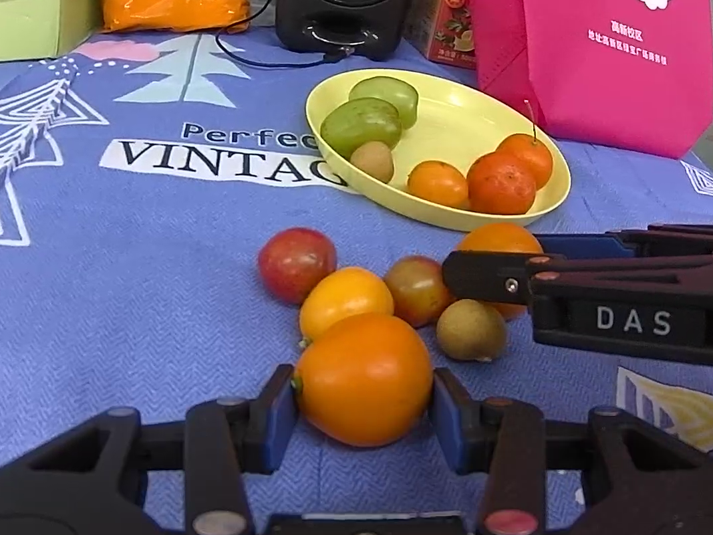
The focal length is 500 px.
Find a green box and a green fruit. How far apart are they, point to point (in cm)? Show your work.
Green box: at (19, 8), depth ~ 30.4 cm
Green fruit: at (365, 120), depth ~ 28.2 cm
Offset across the image ~ 31.6 cm
Depth offset = 30.4 - 28.2 = 2.2 cm
Distance = sqrt(offset across the image**2 + depth offset**2) = sqrt(31.6**2 + 2.2**2) = 31.7 cm
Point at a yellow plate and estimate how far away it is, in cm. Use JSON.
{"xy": [462, 123], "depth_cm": 37.9}
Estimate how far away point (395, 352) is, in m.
0.136
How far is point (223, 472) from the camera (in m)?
0.073
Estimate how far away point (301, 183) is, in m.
0.276
